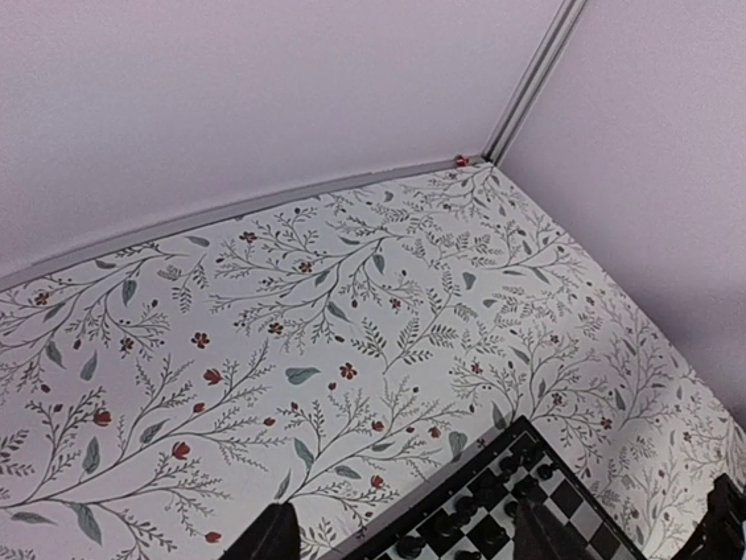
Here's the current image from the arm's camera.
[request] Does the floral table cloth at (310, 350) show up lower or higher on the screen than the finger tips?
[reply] higher
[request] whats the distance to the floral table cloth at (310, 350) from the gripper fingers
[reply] around 33.8 centimetres
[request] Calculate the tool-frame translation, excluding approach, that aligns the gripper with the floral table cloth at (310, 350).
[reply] 9.1 centimetres to the left; 13.9 centimetres down
